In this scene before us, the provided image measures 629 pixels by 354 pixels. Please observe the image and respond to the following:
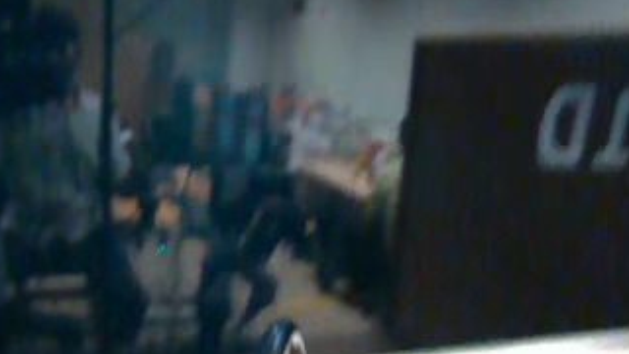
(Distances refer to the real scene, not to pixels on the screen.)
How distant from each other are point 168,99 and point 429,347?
380mm

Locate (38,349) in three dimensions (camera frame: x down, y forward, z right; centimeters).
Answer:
(14.6, 51.3, -23.6)

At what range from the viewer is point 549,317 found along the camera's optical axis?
2.420 feet

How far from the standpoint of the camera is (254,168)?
55.9 centimetres

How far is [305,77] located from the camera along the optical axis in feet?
1.841

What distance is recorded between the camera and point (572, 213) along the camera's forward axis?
71.6cm

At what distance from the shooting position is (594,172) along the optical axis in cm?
71.3

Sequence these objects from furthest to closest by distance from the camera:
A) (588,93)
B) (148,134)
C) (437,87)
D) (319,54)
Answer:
(588,93) → (437,87) → (319,54) → (148,134)

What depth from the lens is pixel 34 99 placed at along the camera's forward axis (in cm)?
47.4

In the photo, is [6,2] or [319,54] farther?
[319,54]

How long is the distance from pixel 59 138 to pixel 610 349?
66.8cm

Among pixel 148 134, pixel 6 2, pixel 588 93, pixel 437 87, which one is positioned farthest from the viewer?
pixel 588 93

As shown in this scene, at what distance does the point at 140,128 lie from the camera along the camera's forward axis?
1.681 ft

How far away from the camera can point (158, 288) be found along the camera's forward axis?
546 millimetres

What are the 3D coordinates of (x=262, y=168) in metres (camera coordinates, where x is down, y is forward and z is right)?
(-0.007, 0.563, -0.046)

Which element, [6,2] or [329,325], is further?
[329,325]

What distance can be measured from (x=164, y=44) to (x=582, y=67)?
41.8cm

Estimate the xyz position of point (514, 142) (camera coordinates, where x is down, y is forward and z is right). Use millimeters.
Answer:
(-32, 663, 196)

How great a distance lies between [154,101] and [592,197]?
1.583 ft

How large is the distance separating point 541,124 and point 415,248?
17.7 centimetres

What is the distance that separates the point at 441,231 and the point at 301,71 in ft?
0.721

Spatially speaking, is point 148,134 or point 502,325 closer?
point 148,134

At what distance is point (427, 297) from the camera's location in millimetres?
665
